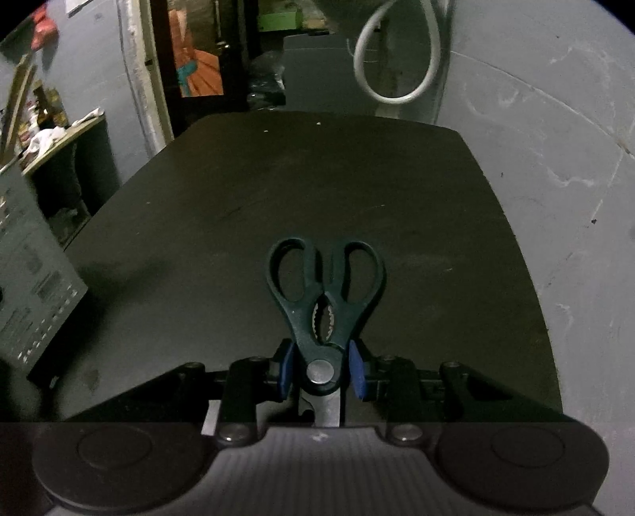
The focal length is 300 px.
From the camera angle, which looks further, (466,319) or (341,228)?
(341,228)

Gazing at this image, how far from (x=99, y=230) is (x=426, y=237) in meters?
0.360

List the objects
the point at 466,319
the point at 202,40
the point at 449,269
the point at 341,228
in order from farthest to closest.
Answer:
1. the point at 202,40
2. the point at 341,228
3. the point at 449,269
4. the point at 466,319

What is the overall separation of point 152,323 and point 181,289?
0.037 m

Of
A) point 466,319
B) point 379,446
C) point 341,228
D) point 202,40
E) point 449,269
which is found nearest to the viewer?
point 379,446

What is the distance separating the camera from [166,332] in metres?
0.189

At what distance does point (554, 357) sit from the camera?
17.5 centimetres

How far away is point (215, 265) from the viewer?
23.4cm

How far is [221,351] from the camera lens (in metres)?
0.181

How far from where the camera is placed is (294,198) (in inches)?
11.73

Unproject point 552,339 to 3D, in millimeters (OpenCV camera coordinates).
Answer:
(190, 52, 183)

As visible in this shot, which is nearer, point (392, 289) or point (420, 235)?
point (392, 289)

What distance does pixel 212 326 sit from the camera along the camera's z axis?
194 mm

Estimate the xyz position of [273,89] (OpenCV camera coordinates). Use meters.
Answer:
(-0.284, -1.110, 1.470)

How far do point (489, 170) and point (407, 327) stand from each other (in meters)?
0.279

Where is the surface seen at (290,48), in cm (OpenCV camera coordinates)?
(-12.2, -88.8, 88.5)

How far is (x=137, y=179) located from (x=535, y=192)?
49.4 centimetres

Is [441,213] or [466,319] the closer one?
[466,319]

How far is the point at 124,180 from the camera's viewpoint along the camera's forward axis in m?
0.965

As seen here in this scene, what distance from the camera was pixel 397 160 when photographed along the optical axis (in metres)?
0.361

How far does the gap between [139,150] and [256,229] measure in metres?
0.962

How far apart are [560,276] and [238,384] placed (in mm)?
242

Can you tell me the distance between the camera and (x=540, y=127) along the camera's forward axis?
196mm
